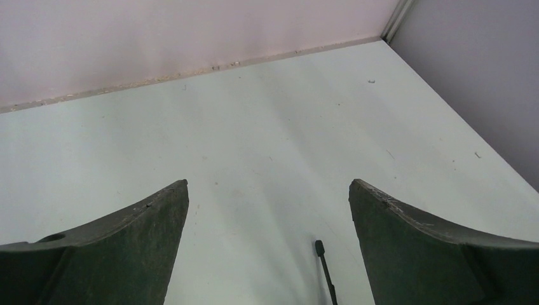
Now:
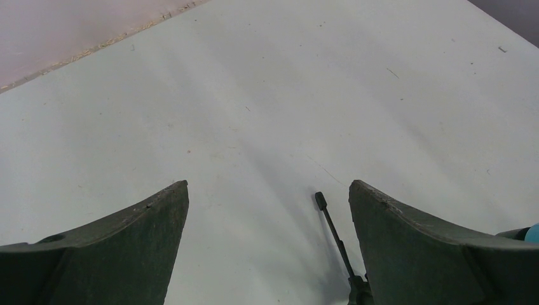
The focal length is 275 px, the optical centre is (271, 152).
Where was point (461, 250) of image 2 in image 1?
on the gripper
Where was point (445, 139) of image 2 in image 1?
hidden
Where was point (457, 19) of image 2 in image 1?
[446, 123]
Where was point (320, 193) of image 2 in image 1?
[320, 241]
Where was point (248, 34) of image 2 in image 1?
[280, 98]
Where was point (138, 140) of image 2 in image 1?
[175, 164]
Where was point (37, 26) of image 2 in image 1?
[117, 56]
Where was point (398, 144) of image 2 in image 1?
hidden
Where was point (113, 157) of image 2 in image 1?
[151, 174]
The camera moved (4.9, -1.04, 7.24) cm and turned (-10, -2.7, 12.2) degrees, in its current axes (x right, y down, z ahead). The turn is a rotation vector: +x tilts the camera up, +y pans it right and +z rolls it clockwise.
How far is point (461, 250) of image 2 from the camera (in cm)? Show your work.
Match in image 1: it moves with the camera, so can't triangulate
Depth: about 6.2 cm
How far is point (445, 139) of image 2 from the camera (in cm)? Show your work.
Match in image 1: hidden, so can't triangulate
Depth: about 38.8 cm
